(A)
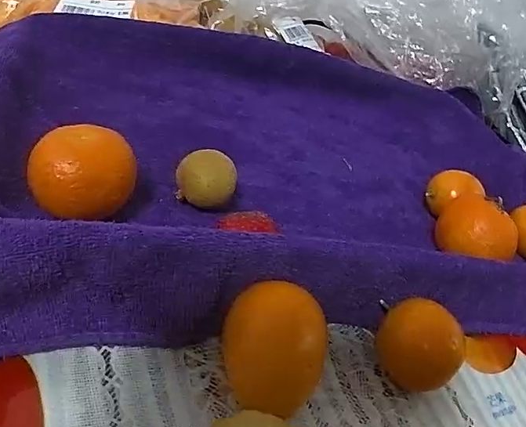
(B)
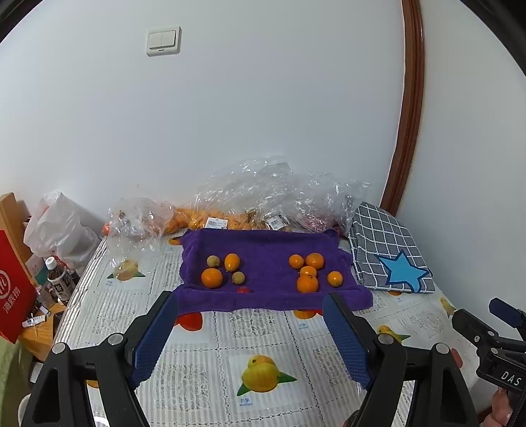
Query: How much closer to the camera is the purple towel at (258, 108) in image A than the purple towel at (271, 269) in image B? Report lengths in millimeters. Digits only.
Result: 162
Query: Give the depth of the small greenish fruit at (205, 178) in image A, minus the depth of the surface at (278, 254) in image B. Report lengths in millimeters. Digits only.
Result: -323
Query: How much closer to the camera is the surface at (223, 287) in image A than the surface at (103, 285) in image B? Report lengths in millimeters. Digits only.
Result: 202
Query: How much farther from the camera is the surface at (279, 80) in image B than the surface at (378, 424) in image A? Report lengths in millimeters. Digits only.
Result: 389
